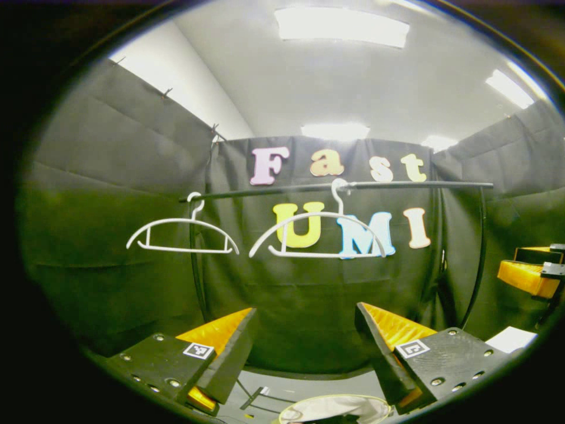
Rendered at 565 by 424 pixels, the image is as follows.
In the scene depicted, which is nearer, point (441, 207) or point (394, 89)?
point (441, 207)

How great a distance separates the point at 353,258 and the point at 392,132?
2.853 meters

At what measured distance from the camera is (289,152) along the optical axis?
1.392 m

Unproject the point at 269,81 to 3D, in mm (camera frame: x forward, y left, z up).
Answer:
(1945, 235, 1962)

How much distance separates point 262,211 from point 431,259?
1.291 meters

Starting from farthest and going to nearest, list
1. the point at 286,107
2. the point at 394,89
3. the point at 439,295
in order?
the point at 286,107 → the point at 394,89 → the point at 439,295

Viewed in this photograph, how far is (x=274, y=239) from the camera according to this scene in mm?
1216

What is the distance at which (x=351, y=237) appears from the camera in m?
1.165

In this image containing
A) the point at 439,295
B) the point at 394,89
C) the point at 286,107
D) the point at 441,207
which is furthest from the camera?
the point at 286,107

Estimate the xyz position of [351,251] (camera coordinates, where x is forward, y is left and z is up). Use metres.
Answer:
(1.137, -0.444, -0.294)

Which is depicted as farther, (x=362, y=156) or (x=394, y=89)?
(x=394, y=89)

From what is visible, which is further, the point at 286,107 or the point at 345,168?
the point at 286,107

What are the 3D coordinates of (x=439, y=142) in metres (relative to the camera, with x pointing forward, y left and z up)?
(2.219, -2.669, 1.410)

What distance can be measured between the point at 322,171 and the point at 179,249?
3.623 feet

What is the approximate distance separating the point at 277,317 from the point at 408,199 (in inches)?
52.28

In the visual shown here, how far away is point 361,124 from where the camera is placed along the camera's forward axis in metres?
2.659

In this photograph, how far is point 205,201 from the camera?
1352mm

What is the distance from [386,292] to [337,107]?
9.130ft

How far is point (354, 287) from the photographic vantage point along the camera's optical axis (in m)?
1.054

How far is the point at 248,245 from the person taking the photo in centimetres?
124.3

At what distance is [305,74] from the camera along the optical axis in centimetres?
177.5

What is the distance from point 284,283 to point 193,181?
1.014 metres

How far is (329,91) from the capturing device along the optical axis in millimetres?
2049
